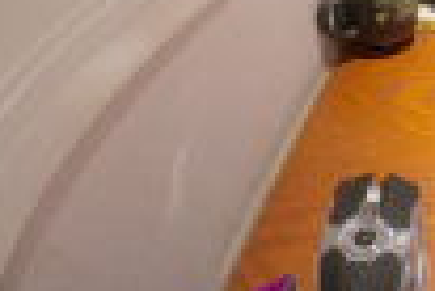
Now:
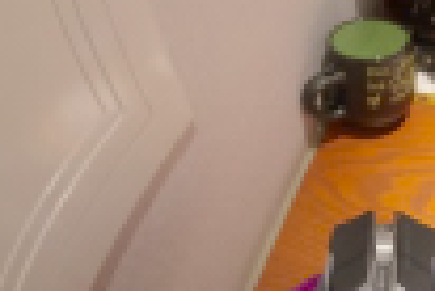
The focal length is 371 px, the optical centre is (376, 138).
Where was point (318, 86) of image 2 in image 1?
[331, 4]
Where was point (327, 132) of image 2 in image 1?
[340, 57]
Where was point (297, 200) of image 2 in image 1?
[315, 109]
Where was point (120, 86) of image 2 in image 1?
out of view
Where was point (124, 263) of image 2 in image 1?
[154, 87]
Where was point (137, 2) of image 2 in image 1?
out of view
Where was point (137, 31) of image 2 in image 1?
out of view
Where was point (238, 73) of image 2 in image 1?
out of view
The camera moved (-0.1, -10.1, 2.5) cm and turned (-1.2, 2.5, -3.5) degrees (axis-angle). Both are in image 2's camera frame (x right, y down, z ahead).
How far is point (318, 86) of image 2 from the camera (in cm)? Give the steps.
Match in image 1: (331, 4)
Lens distortion: too large to triangulate
Depth ≈ 33.6 cm
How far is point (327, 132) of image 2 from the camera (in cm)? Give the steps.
Match in image 1: (340, 57)
Lens distortion: small
With the camera's turn undone = (340, 57) rotated by (1.2, -2.5, 3.5) degrees = (329, 46)
Parallax in y = 46 − 132 = -86 px
Pixels from centre = 46 − 138 = -92 px
Depth = (focal length × move down − pixels from centre × move ahead) / parallax = (371 × (-10.1) − (-92) × 2.5) / (-86) = (-3747.1 − (-230)) / (-86) = -3517.1 / (-86) = 40.9 cm
